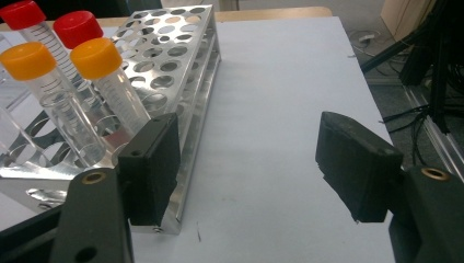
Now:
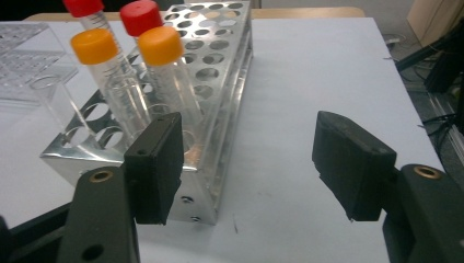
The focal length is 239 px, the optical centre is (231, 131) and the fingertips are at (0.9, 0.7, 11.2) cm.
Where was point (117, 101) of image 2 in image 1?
[61, 116]
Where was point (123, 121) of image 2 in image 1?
[68, 136]
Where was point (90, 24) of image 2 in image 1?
[32, 36]
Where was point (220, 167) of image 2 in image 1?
[183, 174]
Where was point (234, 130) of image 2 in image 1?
[199, 136]
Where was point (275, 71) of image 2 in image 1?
[242, 74]
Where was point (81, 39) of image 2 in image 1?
[11, 55]
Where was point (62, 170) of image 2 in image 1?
[10, 191]
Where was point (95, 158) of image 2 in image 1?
[46, 176]
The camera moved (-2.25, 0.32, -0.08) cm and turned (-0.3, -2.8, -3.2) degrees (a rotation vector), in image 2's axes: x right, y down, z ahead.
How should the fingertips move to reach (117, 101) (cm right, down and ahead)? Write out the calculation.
Match in image 1: (61, 116)
Lens distortion: small
Without the rotation = (61, 116) rotated by (0.3, 2.8, 3.2) degrees = (79, 106)
Parallax in x = 79 - 117 = -38 px
Pixels from centre = 79 - 231 = -152 px
Depth = (focal length * move right - pixels from centre * move ahead) / parallax = (239 * (-2.25) - (-152) * (-0.08)) / (-38) = (-537.75 - 12.16) / (-38) = -549.91 / (-38) = 14.5 cm
Right of the camera = (x - centre x) * depth / focal length = (117 - 231) * 14.5 / 239 = -6.9 cm
Down from the camera = (y - centre y) * depth / focal length = (101 - 131) * 14.5 / 239 = -1.8 cm
Offset = (right, down, depth) - fingertips = (-6.9, -1.8, 14.5) - (0.9, 0.7, 11.2) = (-7.8, -2.5, 3.3) cm
If I closed now, would that point be between the fingertips? no
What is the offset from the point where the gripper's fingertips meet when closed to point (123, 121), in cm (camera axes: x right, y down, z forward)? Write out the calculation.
Match in image 1: (68, 136)
Lens distortion: small
Without the rotation = (68, 136) rotated by (0.3, 2.8, 3.2) degrees = (85, 126)
Parallax in x = 85 - 123 = -38 px
Pixels from centre = 85 - 231 = -146 px
Depth = (focal length * move right - pixels from centre * move ahead) / parallax = (239 * (-2.25) - (-146) * (-0.08)) / (-38) = (-537.75 - 11.68) / (-38) = -549.43 / (-38) = 14.5 cm
Right of the camera = (x - centre x) * depth / focal length = (123 - 231) * 14.5 / 239 = -6.6 cm
Down from the camera = (y - centre y) * depth / focal length = (121 - 131) * 14.5 / 239 = -0.6 cm
Offset = (right, down, depth) - fingertips = (-6.6, -0.6, 14.5) - (0.9, 0.7, 11.2) = (-7.5, -1.3, 3.3) cm
If I closed now, would that point be between the fingertips? no
